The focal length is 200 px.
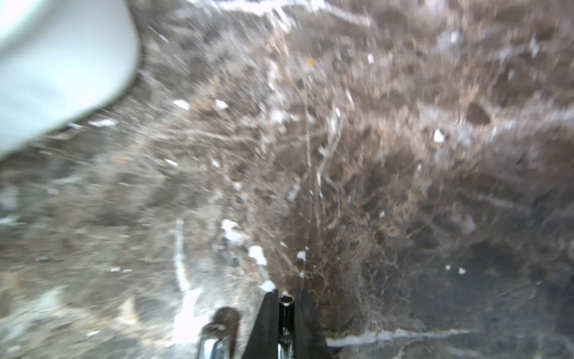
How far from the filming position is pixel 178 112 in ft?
0.476

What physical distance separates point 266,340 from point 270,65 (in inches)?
5.98

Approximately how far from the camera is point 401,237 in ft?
0.411

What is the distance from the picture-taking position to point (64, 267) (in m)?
0.132

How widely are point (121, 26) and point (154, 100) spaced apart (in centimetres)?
4.3

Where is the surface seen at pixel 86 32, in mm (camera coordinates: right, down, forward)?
(-104, -74, 106)

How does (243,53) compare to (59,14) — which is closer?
(59,14)

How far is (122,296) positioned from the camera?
0.127m

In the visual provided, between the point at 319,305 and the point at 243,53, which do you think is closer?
the point at 319,305

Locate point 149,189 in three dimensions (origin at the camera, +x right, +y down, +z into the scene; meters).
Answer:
(-0.092, 0.004, 0.137)

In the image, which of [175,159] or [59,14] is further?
[175,159]

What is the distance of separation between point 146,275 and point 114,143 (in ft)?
0.291

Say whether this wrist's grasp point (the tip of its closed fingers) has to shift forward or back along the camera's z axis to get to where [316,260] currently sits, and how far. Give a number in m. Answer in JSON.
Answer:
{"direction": "forward", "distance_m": 0.030}

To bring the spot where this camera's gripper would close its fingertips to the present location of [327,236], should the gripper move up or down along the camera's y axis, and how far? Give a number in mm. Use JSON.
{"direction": "up", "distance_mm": 20}

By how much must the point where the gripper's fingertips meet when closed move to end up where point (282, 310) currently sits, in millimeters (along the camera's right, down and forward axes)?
(-2, 17, 19)

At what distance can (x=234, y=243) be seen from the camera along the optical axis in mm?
129

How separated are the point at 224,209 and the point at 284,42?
0.398ft

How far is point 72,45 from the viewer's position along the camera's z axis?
0.103 meters

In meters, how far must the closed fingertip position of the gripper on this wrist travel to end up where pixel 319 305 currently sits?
0.038

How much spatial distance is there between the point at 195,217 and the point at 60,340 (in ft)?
0.351

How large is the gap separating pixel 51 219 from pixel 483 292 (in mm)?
279

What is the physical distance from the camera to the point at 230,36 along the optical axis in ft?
0.501

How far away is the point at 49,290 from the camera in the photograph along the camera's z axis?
130 mm

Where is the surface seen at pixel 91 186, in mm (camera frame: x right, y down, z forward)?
(-133, 2, 139)

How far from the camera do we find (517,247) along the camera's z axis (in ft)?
0.399
